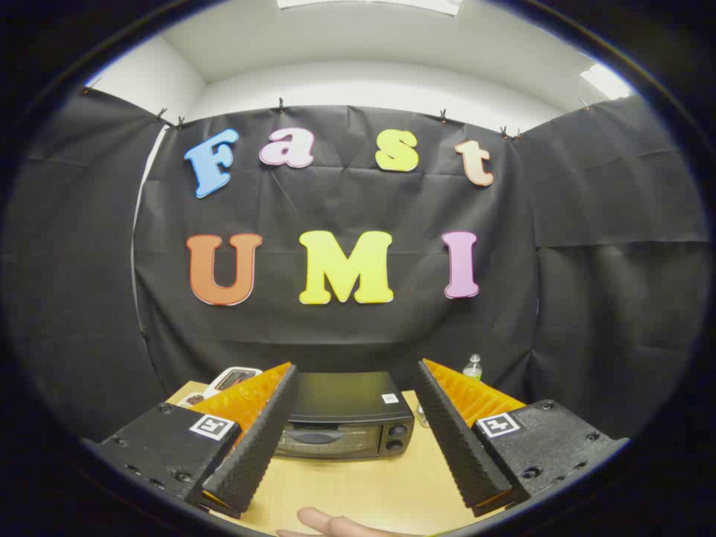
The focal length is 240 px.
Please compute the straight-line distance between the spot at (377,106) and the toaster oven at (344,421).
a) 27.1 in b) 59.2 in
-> b
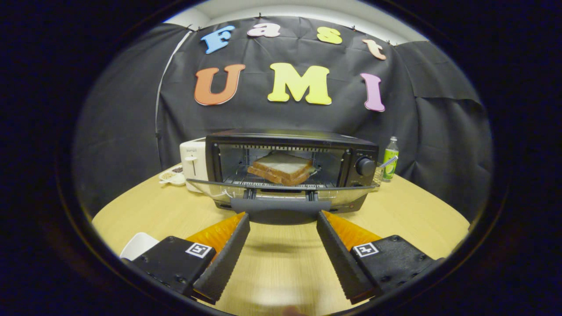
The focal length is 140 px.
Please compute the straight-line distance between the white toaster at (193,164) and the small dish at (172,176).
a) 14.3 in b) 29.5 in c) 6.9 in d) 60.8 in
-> c
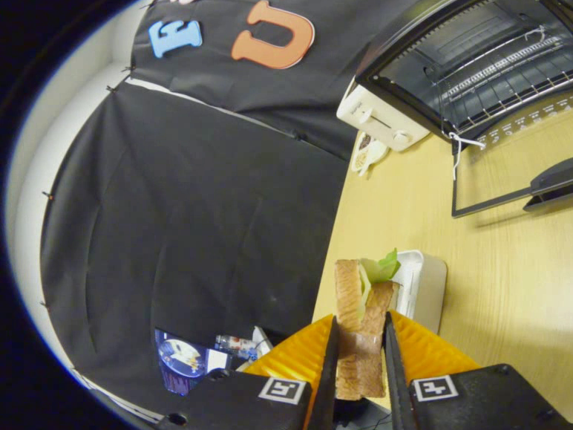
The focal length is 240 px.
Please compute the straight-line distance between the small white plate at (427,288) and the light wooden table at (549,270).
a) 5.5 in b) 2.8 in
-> a
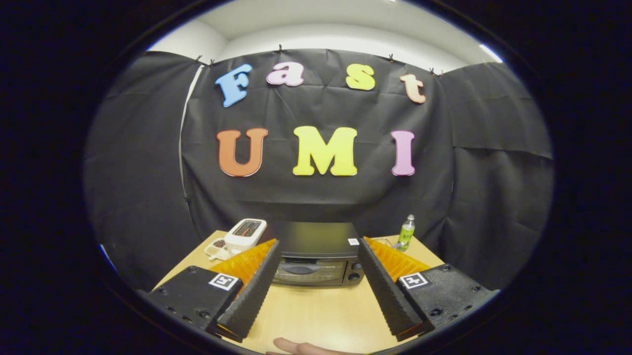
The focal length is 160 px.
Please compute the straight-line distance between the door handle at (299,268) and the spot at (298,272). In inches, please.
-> 0.6 in
